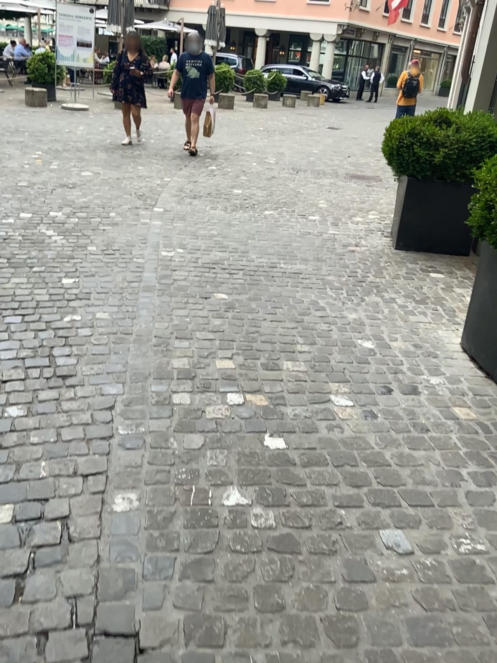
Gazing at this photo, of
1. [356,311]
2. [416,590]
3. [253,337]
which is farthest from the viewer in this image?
[356,311]

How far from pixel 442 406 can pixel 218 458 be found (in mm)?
1074

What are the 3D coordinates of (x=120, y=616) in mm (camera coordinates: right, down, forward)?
(-316, 702, 1533)

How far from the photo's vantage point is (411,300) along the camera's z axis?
156 inches

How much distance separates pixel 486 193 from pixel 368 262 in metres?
1.80

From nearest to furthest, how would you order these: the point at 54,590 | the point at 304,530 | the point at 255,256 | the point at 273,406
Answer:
the point at 54,590 < the point at 304,530 < the point at 273,406 < the point at 255,256

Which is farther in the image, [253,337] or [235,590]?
[253,337]

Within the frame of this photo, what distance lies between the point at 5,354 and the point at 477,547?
82.4 inches

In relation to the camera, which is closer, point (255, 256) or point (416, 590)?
point (416, 590)

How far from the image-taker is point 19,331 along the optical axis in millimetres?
3029

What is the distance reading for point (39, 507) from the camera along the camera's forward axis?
6.14 feet

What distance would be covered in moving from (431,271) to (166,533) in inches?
133

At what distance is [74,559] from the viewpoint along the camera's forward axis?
5.55 ft

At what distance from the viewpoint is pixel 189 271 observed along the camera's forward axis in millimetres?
4122

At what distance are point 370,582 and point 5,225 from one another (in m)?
3.99

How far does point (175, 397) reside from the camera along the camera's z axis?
2569 mm

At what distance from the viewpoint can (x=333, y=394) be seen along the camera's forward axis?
2.71 metres

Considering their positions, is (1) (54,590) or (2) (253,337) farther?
(2) (253,337)

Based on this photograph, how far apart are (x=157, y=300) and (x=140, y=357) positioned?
2.48ft

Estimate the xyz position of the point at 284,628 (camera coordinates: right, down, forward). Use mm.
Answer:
(89, 731, 1541)

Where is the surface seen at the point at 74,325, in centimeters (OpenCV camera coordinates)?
(-90, -3, 315)

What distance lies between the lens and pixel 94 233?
471 cm

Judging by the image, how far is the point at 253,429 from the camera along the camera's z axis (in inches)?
94.0
